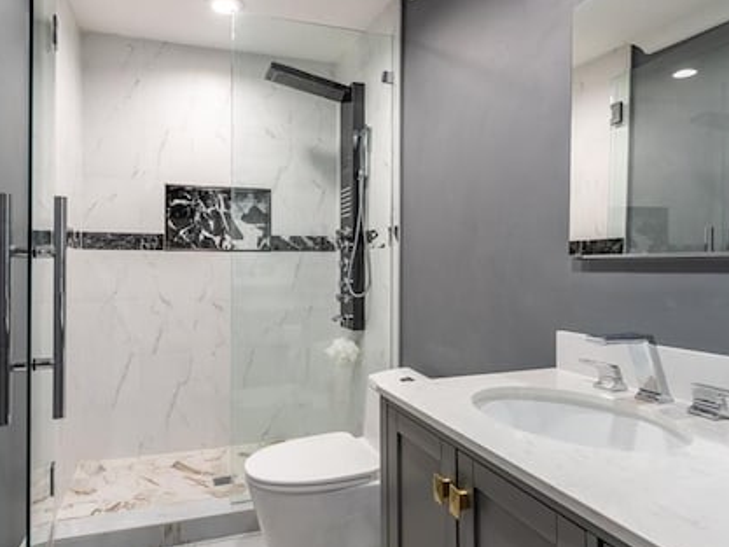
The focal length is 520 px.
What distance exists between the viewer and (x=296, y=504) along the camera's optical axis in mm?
1668

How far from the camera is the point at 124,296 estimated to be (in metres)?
2.98

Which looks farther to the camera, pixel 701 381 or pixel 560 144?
pixel 560 144

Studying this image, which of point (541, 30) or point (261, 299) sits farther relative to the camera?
point (261, 299)

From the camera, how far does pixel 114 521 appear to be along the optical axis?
7.07ft

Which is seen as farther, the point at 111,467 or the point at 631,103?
the point at 111,467

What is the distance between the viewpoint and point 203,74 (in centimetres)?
315

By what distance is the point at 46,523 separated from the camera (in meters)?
1.74

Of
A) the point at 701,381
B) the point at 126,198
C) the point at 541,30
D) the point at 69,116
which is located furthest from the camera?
the point at 126,198

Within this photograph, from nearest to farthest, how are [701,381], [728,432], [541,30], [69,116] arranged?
[728,432], [701,381], [541,30], [69,116]

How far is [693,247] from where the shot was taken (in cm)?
113

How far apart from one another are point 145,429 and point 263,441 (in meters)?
0.90

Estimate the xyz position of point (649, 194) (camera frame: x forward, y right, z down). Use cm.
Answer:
(125, 68, -18)

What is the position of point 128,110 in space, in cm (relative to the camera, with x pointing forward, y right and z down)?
(299, -136, -93)

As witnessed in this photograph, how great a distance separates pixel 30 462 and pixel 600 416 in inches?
60.4

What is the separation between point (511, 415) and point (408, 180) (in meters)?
1.41

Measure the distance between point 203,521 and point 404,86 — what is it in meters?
2.18

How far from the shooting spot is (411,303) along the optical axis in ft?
7.72

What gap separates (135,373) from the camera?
2.98m

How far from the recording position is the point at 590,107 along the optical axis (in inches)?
55.0

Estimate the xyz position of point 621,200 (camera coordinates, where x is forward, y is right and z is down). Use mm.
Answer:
(1313, 641, -180)

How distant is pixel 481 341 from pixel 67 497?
2187 millimetres

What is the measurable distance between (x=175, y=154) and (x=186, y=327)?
3.38 feet
